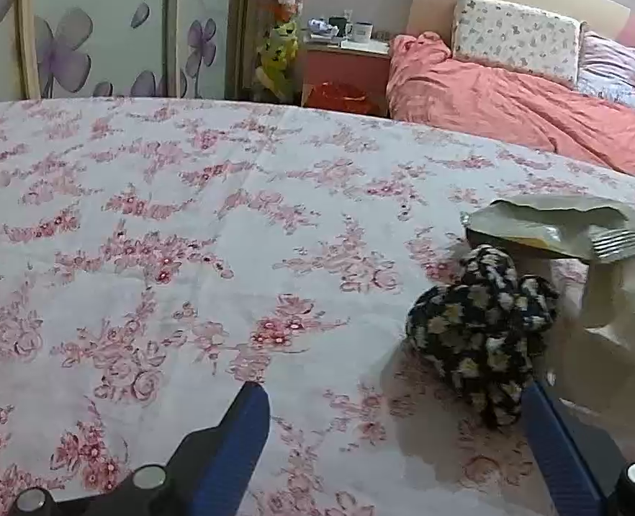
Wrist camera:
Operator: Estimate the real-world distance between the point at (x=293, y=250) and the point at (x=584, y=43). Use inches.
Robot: 88.3 inches
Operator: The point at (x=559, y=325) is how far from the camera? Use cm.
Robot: 16.4 centimetres
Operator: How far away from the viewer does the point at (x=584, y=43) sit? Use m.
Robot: 1.734 metres
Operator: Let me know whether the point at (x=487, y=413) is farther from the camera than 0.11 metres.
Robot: Yes
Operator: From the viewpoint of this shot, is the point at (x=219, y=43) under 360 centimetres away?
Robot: Yes
